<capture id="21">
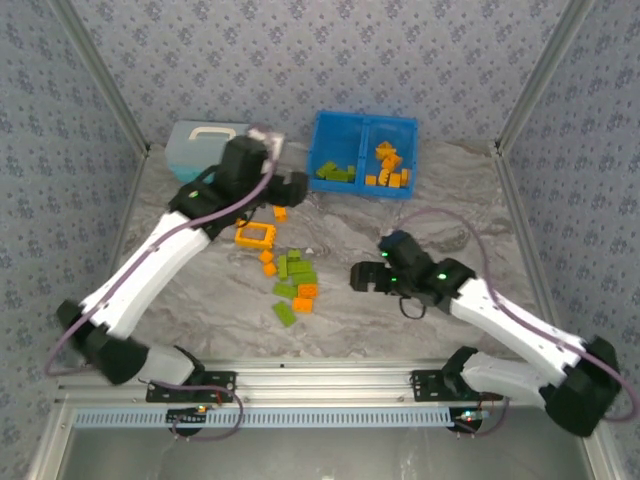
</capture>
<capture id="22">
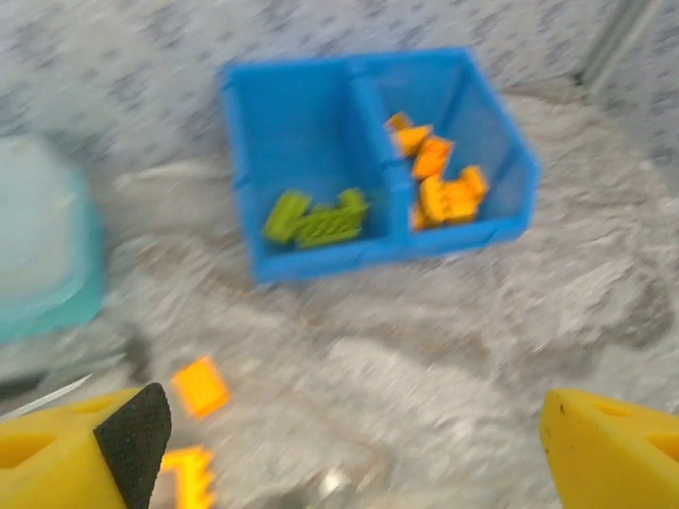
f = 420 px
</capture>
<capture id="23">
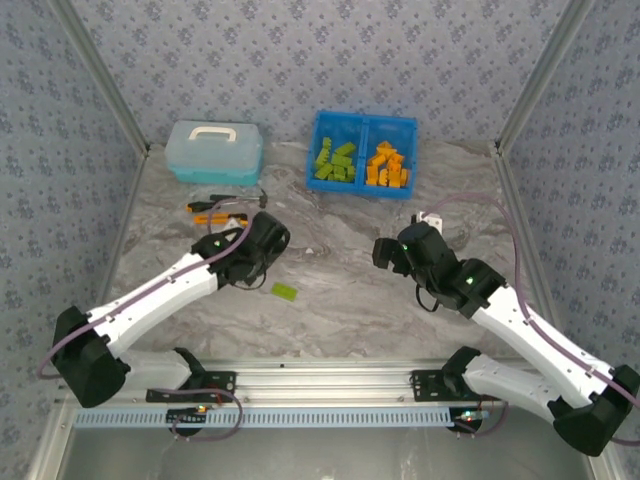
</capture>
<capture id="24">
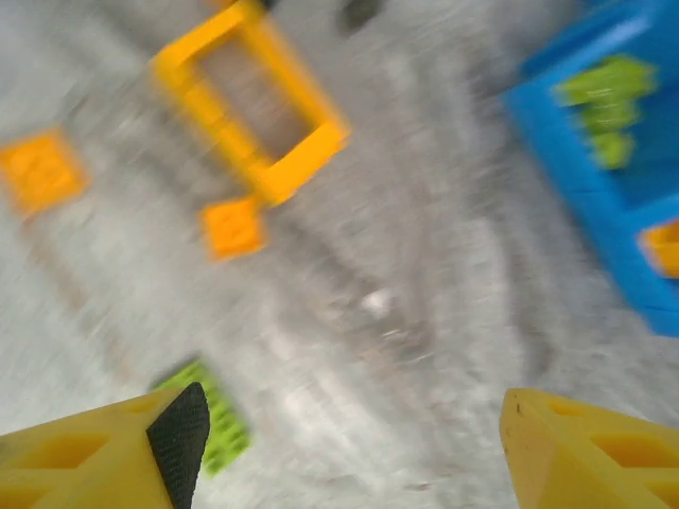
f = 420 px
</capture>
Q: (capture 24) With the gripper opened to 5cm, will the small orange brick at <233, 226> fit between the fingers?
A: Yes.
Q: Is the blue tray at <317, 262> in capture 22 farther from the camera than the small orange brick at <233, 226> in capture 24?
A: Yes.
